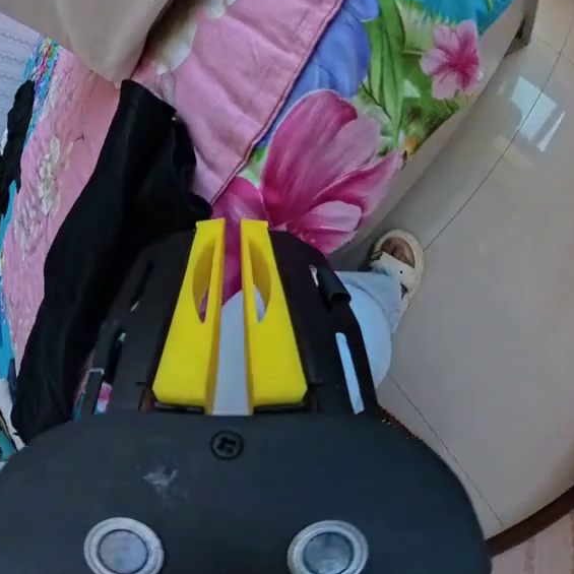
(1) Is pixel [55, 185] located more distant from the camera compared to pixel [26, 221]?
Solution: no
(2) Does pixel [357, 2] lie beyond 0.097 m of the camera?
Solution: yes
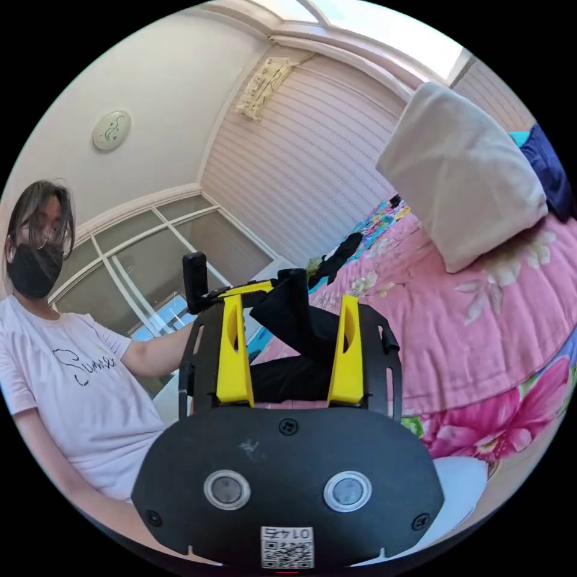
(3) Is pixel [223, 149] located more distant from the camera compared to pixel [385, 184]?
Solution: yes
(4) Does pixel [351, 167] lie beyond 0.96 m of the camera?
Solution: yes
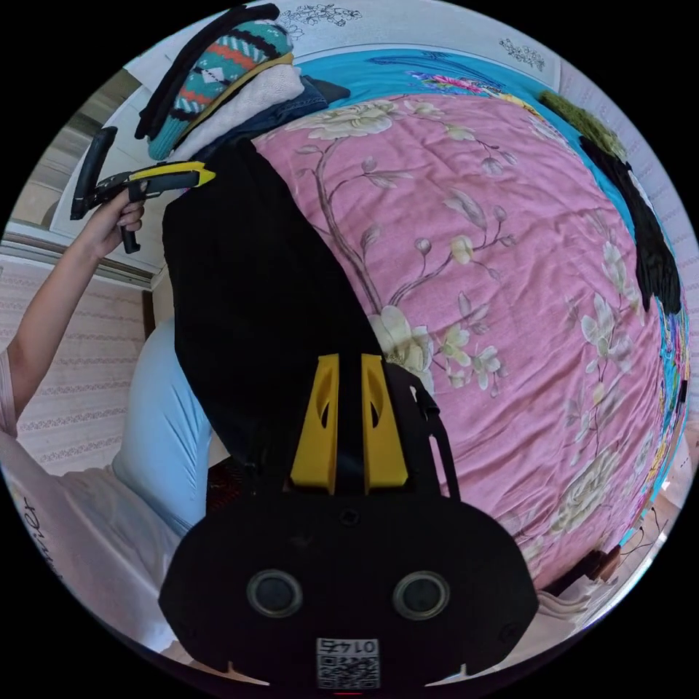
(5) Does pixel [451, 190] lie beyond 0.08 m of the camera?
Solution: yes
